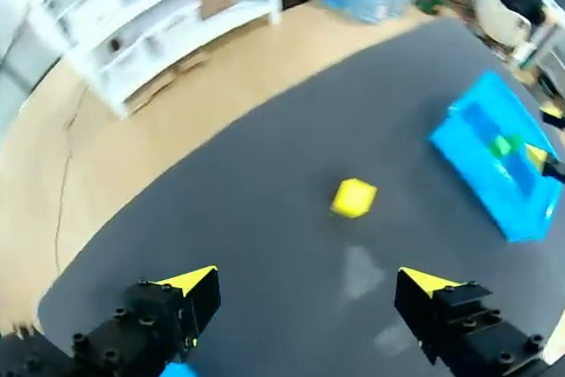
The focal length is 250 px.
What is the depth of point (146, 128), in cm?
112.4
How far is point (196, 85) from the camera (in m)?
1.210
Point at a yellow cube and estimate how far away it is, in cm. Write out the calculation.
Position in the image: (354, 200)
Opposite edges: (338, 192), (370, 205)
Size in the image = √((370 - 338)² + (205 - 192)²) = 35 px
Real size ≈ 4.0 cm
Depth = focal length × real size / size in the image = 250 × 4.0 / 35 = 28.6 cm
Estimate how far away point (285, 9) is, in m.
1.425
